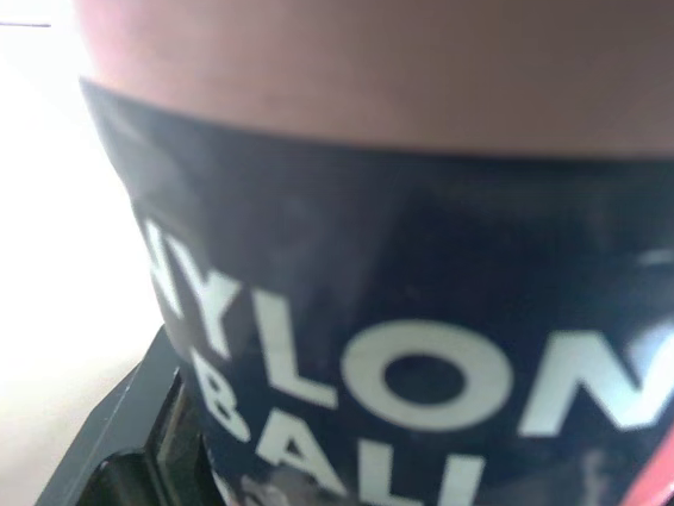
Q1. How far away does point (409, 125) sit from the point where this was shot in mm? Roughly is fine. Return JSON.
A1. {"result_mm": 36}

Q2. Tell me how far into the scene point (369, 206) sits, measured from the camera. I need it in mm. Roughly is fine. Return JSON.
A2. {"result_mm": 39}

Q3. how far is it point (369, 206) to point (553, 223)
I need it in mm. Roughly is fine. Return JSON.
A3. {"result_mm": 15}

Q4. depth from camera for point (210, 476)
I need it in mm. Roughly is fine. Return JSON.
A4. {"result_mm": 63}

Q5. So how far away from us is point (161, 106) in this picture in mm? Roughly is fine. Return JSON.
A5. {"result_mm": 42}

